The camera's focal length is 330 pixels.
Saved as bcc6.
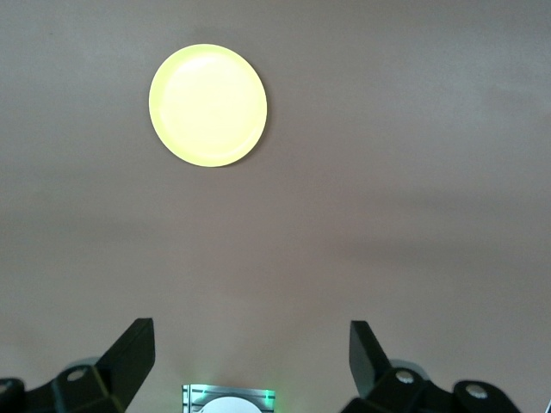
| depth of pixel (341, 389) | 682 mm |
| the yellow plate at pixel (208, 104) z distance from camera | 530 mm |
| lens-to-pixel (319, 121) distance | 538 mm |
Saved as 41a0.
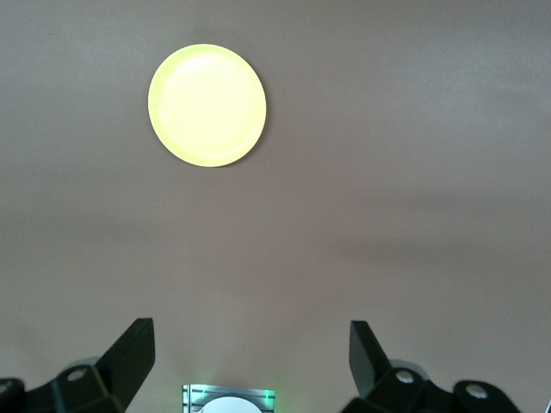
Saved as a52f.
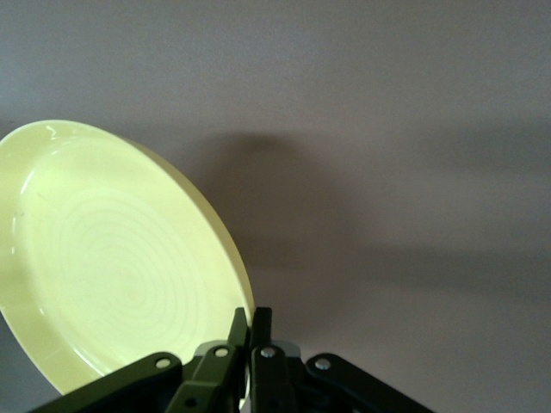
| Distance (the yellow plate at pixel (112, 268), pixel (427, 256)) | 209 mm |
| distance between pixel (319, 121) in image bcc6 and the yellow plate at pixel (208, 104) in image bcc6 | 179 mm |
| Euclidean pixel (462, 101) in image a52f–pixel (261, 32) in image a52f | 138 mm |
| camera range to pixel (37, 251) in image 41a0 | 608 mm |
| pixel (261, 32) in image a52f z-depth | 225 mm |
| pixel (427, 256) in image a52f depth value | 240 mm |
